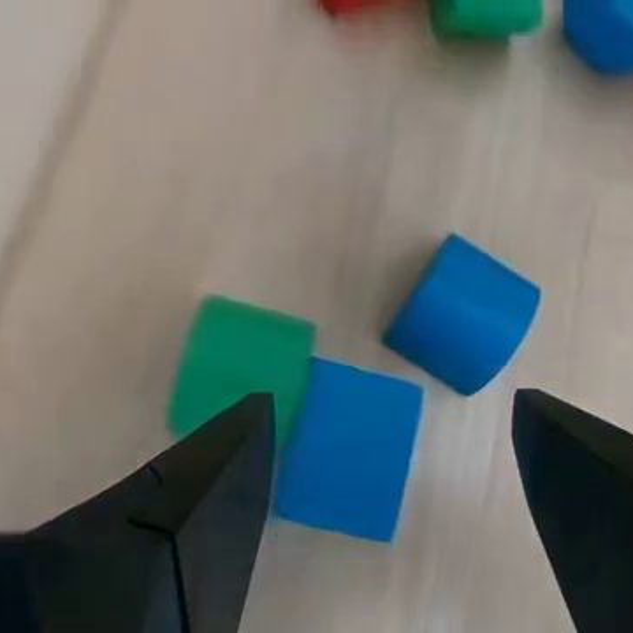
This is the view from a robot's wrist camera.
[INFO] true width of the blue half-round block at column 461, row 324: 3 centimetres.
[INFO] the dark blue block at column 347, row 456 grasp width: 3 centimetres.
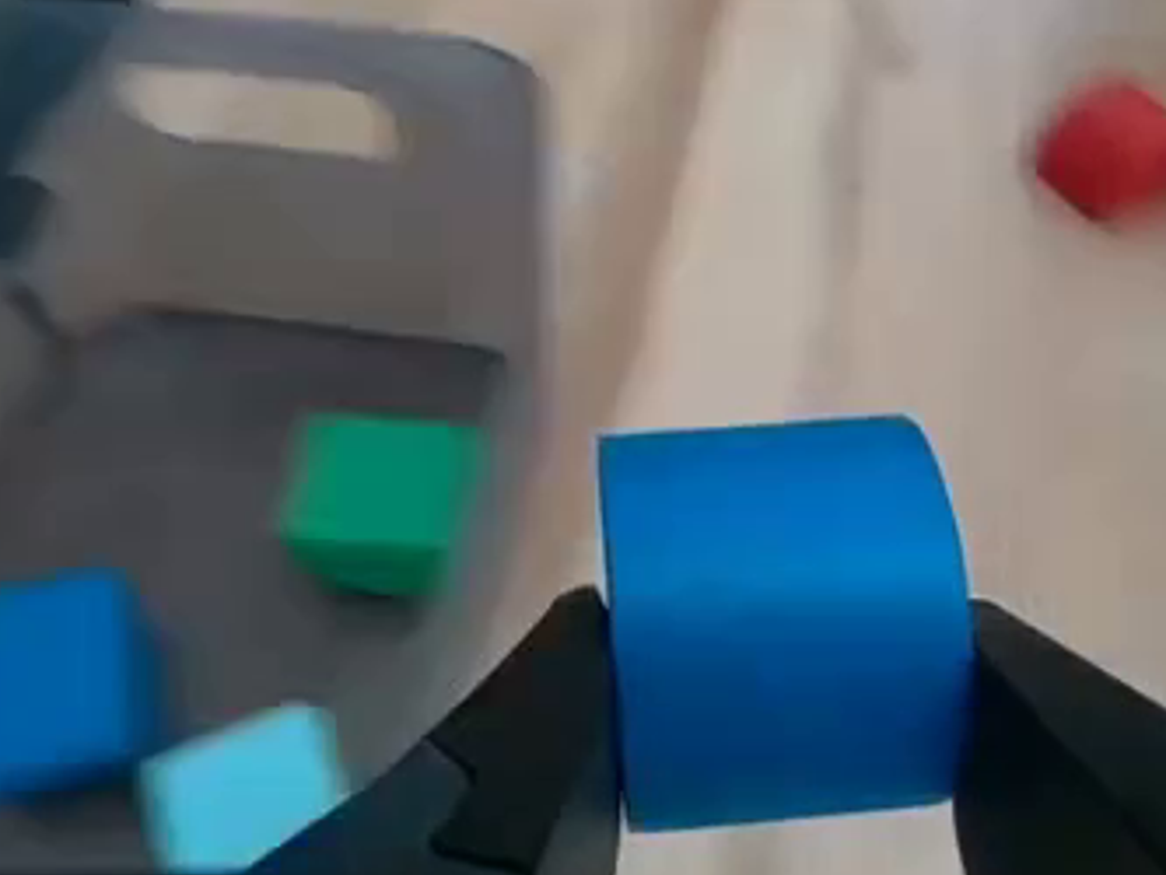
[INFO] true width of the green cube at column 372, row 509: 4 centimetres.
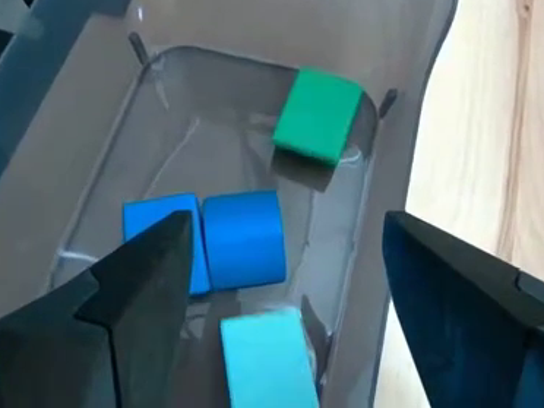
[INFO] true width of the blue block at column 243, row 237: 3 centimetres.
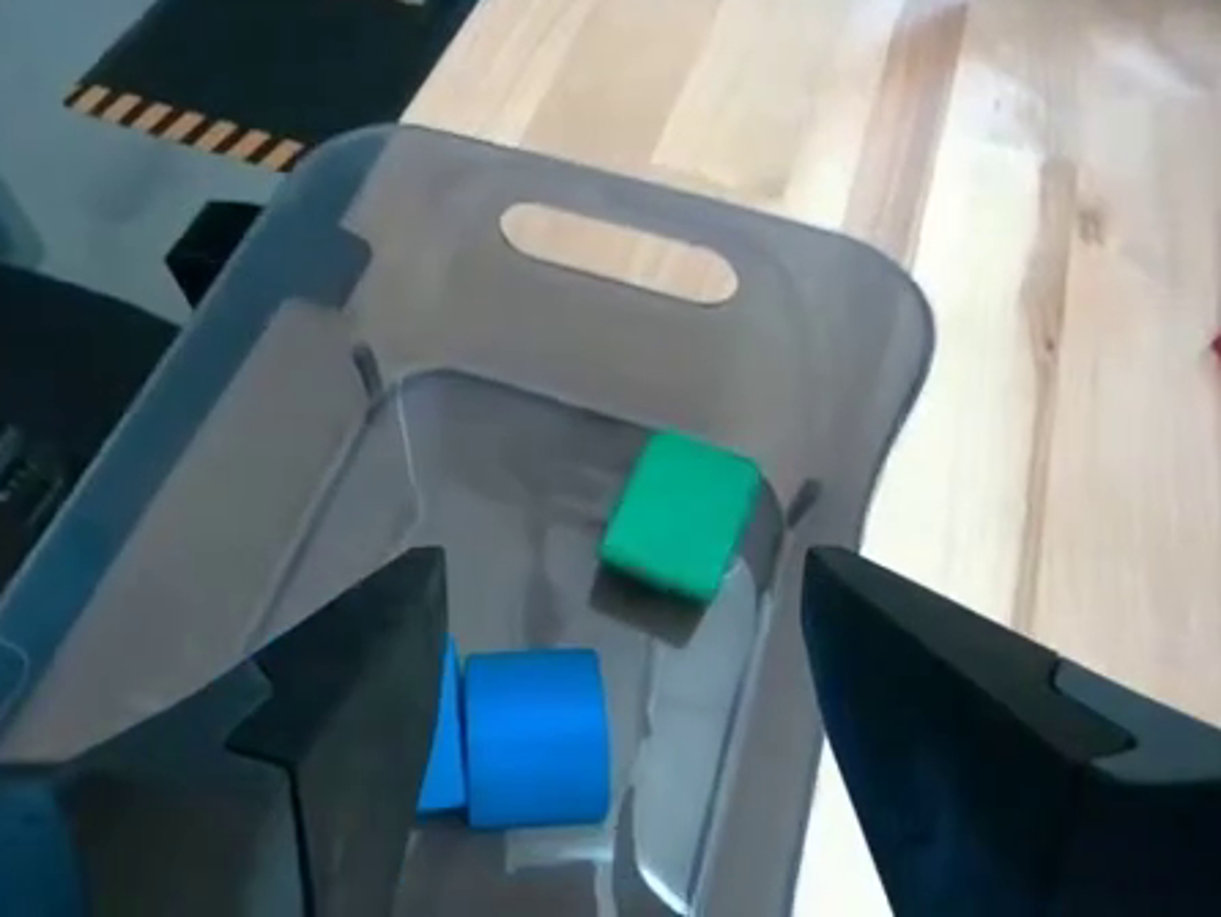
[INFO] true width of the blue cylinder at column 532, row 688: 3 centimetres.
